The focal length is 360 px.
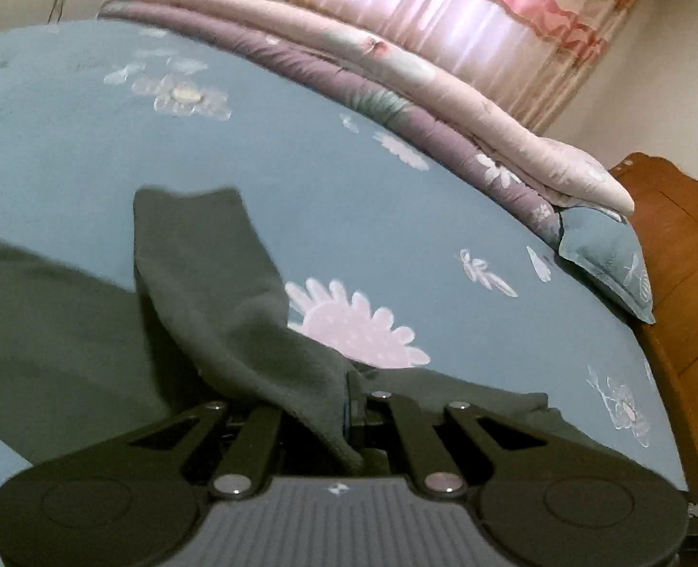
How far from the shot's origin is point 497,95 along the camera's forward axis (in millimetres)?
2090

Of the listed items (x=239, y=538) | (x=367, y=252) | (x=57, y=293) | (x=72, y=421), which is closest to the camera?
(x=239, y=538)

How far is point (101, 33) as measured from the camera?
57.8cm

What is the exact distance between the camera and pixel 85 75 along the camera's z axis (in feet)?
1.281

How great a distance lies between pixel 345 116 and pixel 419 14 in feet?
5.977

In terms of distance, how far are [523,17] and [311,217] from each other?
2475mm

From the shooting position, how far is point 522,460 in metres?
0.061

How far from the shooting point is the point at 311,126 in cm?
61.8

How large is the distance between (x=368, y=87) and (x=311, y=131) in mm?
371

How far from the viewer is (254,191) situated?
0.373 metres

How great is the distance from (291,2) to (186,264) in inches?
101.13

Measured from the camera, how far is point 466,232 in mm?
609

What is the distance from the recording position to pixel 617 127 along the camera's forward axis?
1.692 m

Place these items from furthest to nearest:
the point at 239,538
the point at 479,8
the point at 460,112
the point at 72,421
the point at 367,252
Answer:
the point at 479,8 > the point at 460,112 > the point at 367,252 > the point at 72,421 > the point at 239,538

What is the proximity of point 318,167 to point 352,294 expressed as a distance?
0.807 feet

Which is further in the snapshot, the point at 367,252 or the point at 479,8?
the point at 479,8

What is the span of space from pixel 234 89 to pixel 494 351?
63.2 centimetres

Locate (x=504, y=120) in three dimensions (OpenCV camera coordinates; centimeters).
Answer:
(42.3, -44.2, 83.3)

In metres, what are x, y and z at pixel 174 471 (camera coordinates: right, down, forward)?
(-0.034, 0.037, 0.057)

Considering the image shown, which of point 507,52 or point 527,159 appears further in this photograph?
point 507,52

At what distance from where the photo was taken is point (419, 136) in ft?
2.852

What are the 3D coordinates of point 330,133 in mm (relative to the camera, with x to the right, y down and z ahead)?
(-34, -284, 634)

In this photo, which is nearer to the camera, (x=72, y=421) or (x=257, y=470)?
(x=257, y=470)
